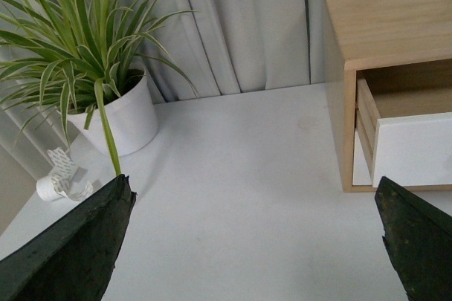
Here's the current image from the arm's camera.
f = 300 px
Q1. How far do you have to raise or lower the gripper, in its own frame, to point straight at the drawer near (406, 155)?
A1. down 0.078 m

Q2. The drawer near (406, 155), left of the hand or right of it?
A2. right

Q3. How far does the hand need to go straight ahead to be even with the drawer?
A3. about 0.129 m

